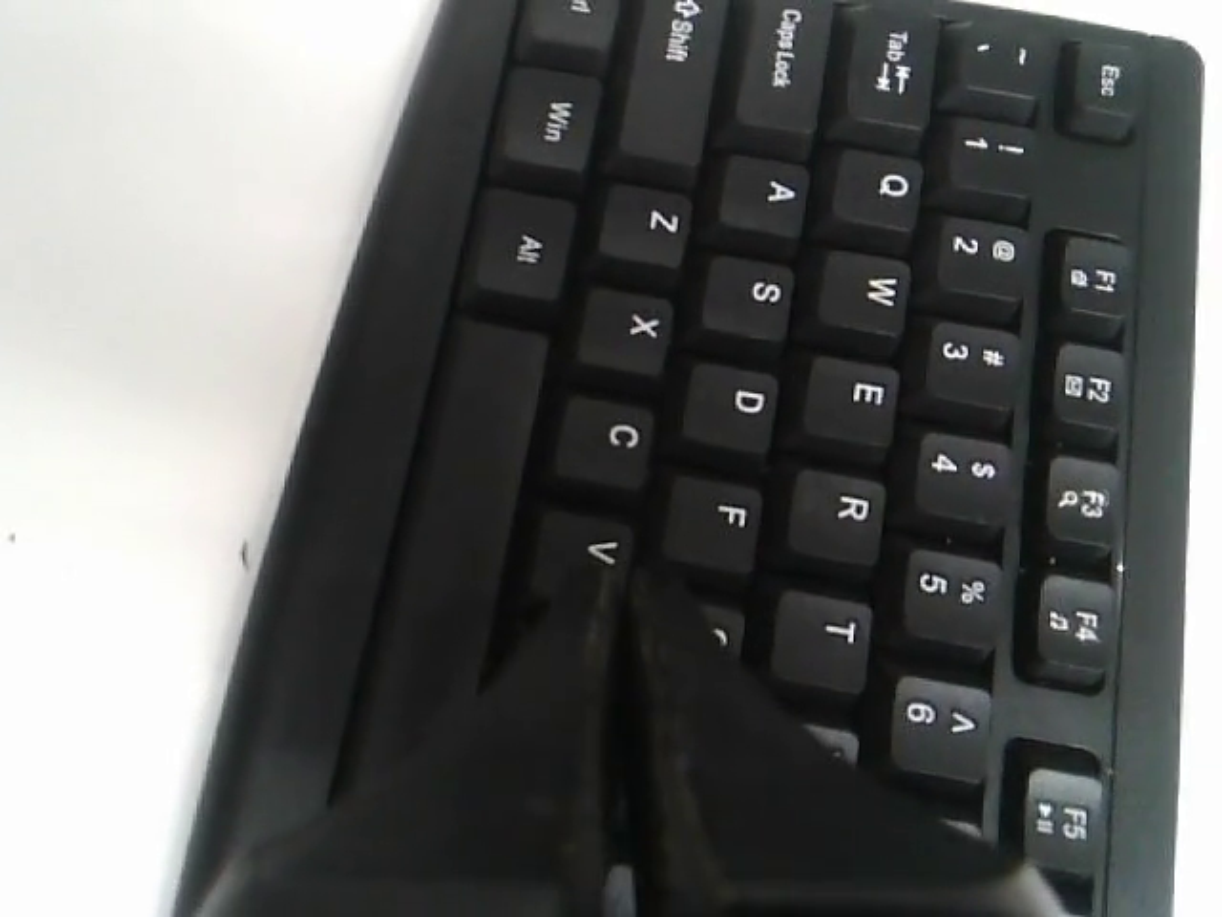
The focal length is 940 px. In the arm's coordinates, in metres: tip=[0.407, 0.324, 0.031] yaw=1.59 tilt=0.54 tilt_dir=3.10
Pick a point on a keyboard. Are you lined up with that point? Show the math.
Keyboard: at (787, 304)
Where the gripper would land: (610, 669)
Error right in the picture ≈ 0.029 m
Error up in the picture ≈ 0.059 m
Picture right, in the arm's axes = (cos(yaw), sin(yaw)) = (cos(1.59), sin(1.59)) = (-0.019, 1.000)
Picture up, in the arm's axes = (-sin(yaw), cos(yaw)) = (-1.000, -0.019)
Move = error right × picture right + error up × picture up = 0.029 × (-0.019, 1.000) + 0.059 × (-1.000, -0.019) = (-0.060, 0.028) m
Target = tip + move = (0.407, 0.324) + (-0.060, 0.028) = (0.347, 0.352) m
Distance to move = √((-0.060)² + 0.028²) = 0.066 m
Lined up (within 0.02 m)? 0.066 ≥ 0.02, so no
